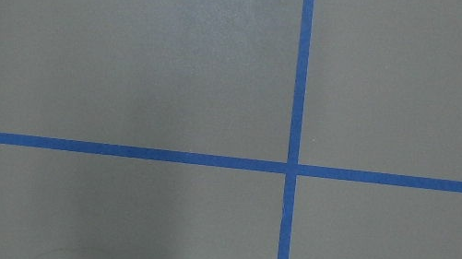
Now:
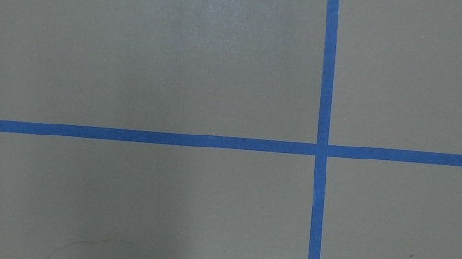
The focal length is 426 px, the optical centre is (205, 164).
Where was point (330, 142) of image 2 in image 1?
[299, 162]
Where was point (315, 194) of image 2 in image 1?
[284, 209]
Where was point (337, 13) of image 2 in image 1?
[308, 43]
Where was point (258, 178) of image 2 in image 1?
[232, 193]
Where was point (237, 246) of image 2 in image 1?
[210, 257]
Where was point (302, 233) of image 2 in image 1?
[272, 246]
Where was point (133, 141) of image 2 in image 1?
[115, 155]
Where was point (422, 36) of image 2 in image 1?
[386, 67]
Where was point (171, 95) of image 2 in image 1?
[153, 113]
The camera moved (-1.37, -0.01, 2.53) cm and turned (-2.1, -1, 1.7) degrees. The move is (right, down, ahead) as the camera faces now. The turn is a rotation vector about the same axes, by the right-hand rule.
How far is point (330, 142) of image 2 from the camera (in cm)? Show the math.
Match in image 1: (299, 162)
Lens distortion: small
Without the rotation = (299, 162) rotated by (2.1, 1, -1.7) degrees = (307, 143)
Parallax in x = 307 - 330 = -23 px
Pixels from centre = 307 - 205 = 102 px
Depth = (focal length * move right - pixels from centre * move ahead) / parallax = (426 * (-1.37) - 102 * 2.53) / (-23) = (-583.62 - 258.06) / (-23) = -841.68 / (-23) = 36.6 cm
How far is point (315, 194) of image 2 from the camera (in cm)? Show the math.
Match in image 1: (284, 209)
Lens distortion: small
Without the rotation = (284, 209) rotated by (2.1, 1, -1.7) degrees = (293, 191)
Parallax in x = 293 - 315 = -22 px
Pixels from centre = 293 - 205 = 88 px
Depth = (focal length * move right - pixels from centre * move ahead) / parallax = (426 * (-1.37) - 88 * 2.53) / (-22) = (-583.62 - 222.64) / (-22) = -806.26 / (-22) = 36.6 cm
